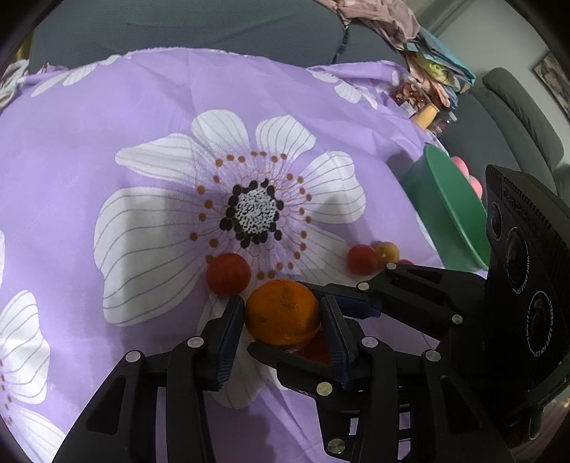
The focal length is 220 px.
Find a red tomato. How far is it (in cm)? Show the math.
Pixel: (228, 274)
Opposite edges: (213, 292), (242, 258)
Size in the image = sqrt((242 - 213)^2 + (292 - 258)^2) = 45 px
Actual size ≈ 2.7 cm
Distance = focal length * actual size / size in the image = 220 * 2.7 / 45 = 13.2 cm
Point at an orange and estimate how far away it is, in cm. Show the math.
Pixel: (281, 311)
Opposite edges: (244, 314), (318, 314)
Size in the image = 318 - 244 = 74 px
Actual size ≈ 3.8 cm
Distance = focal length * actual size / size in the image = 220 * 3.8 / 74 = 11.3 cm
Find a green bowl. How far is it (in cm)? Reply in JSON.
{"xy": [450, 209], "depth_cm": 18.0}
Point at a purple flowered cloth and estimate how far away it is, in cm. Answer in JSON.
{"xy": [147, 164], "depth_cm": 11.9}
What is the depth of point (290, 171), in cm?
17.3
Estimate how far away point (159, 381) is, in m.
0.062
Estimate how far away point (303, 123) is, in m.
0.246
